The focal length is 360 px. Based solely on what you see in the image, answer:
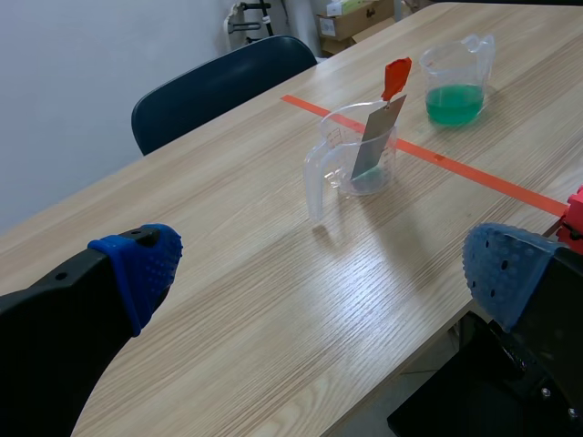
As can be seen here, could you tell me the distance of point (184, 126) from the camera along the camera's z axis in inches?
28.62

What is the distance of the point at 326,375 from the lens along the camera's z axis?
0.299 meters

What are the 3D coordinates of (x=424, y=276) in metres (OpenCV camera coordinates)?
(0.126, 0.048, 0.343)

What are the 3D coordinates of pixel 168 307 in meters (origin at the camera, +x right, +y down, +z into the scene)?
(-0.139, 0.090, 0.395)

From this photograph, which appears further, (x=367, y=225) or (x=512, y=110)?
(x=512, y=110)

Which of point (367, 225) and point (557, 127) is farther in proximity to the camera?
point (557, 127)

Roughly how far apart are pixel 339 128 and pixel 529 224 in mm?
237

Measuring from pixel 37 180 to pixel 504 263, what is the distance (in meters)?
1.484

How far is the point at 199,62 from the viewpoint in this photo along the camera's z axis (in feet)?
5.993

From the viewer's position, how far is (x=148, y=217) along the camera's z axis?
20.99 inches

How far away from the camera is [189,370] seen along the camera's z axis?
0.334 m

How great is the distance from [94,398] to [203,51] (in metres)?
1.890

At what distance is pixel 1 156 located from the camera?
1159 mm

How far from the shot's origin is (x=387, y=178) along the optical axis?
1.430 feet

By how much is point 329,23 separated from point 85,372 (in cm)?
247.1

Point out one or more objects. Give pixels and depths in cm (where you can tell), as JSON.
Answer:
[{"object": "clear cup", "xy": [355, 159]}, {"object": "green cup", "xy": [455, 91], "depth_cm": 47.0}]

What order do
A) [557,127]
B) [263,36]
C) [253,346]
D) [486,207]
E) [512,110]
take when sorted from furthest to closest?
[263,36], [512,110], [557,127], [486,207], [253,346]

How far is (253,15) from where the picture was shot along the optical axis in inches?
83.96
